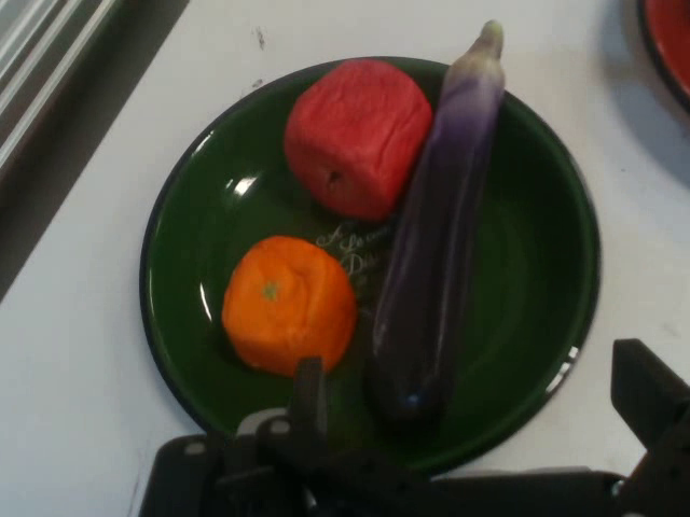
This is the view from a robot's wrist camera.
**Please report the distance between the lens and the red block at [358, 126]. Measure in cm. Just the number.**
30.7

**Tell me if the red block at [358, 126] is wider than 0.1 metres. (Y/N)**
N

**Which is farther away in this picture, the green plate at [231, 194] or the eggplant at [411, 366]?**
green plate

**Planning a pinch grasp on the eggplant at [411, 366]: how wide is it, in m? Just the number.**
0.036

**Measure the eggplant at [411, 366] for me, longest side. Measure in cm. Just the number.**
18.3

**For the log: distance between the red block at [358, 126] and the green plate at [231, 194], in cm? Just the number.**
9.5

